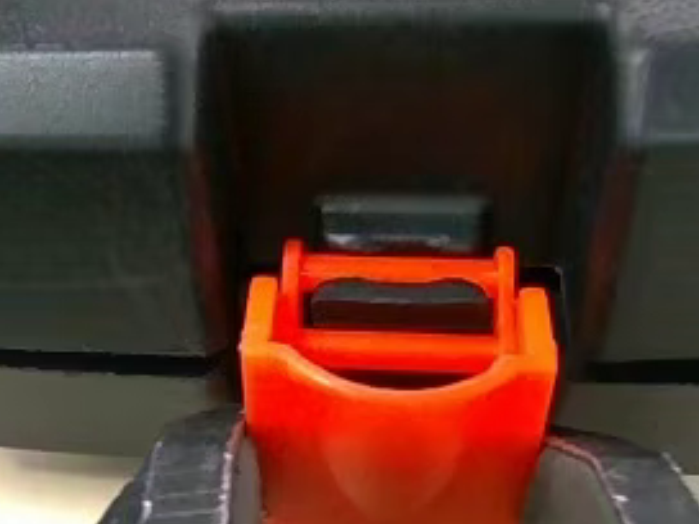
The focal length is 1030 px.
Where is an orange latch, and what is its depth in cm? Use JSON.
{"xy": [397, 432], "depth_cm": 8.9}
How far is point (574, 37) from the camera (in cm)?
8.2
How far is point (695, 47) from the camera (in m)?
0.078
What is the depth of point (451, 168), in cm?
9.2
